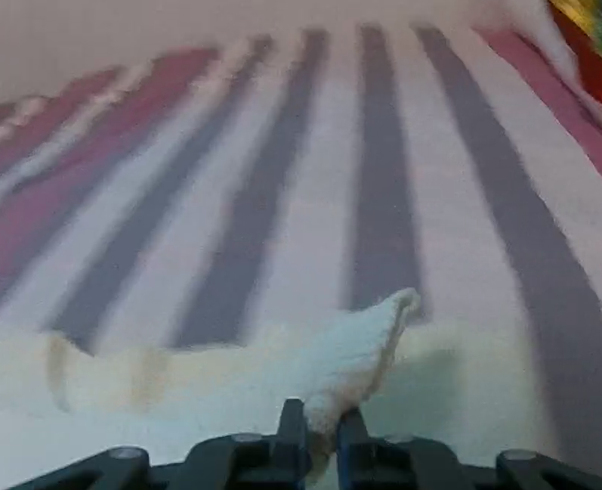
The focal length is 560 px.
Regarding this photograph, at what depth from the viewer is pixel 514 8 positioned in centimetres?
80.9

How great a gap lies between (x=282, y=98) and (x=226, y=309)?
16.61 inches

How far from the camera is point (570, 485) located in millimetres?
74

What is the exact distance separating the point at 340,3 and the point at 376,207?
28.50 inches

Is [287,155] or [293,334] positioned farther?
[287,155]

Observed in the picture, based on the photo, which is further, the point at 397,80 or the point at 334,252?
the point at 397,80

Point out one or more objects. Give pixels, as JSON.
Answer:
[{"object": "cream garment", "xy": [358, 358]}]

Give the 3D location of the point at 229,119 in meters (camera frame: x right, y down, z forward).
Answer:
(-0.086, -0.152, 0.663)

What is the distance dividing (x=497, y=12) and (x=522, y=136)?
59.0cm

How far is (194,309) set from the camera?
13.60 inches

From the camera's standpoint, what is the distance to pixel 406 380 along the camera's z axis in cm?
25.6

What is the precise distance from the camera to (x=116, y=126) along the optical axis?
2.410ft

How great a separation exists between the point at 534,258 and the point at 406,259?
0.274ft

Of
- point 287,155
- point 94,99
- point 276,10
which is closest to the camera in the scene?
point 287,155

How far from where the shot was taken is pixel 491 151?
0.485 metres

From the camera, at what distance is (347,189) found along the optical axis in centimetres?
45.4

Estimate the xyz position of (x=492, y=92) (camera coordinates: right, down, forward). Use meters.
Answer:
(0.227, -0.184, 0.626)

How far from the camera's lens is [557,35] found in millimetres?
583
